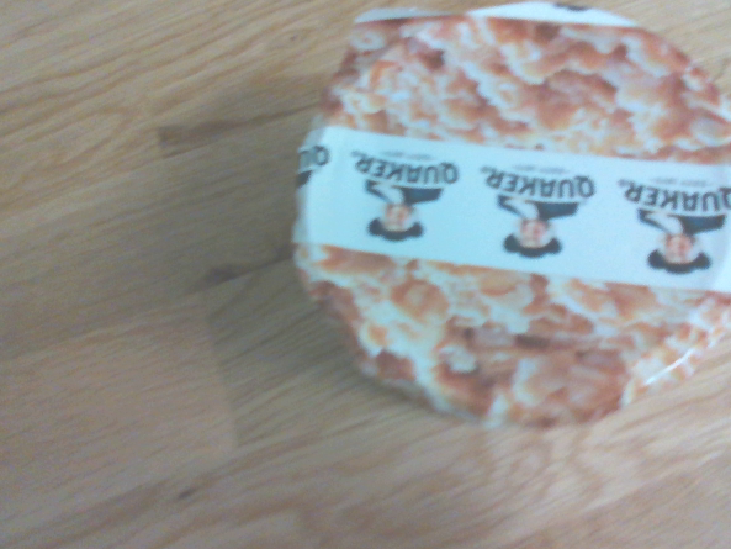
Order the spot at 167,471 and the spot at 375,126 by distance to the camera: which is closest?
spot at 375,126
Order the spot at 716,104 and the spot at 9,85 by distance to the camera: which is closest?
spot at 716,104
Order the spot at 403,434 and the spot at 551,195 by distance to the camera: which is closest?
spot at 551,195
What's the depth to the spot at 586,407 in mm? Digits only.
145
